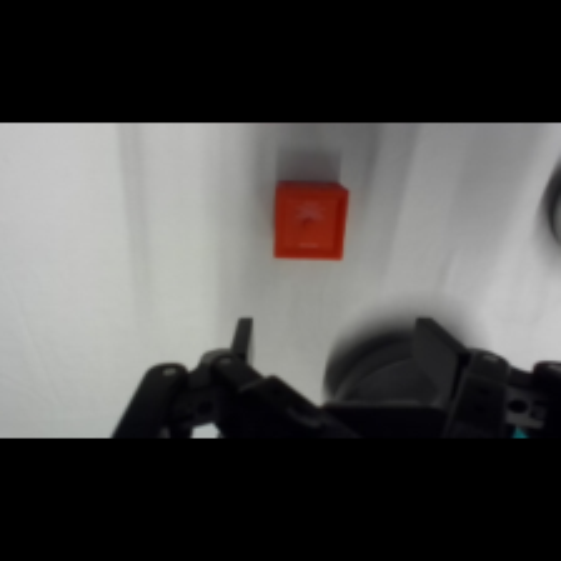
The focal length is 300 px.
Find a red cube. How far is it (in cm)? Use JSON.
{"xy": [309, 221], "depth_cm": 23.5}
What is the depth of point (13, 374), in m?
0.367
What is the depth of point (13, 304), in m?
0.330
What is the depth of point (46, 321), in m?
0.336
